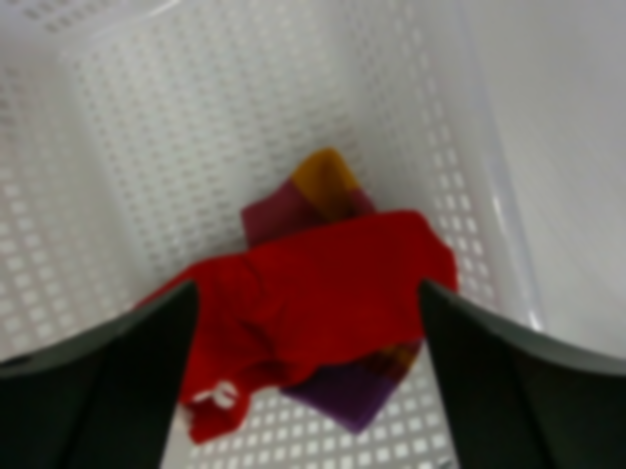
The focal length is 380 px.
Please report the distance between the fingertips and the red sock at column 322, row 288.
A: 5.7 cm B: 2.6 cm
A
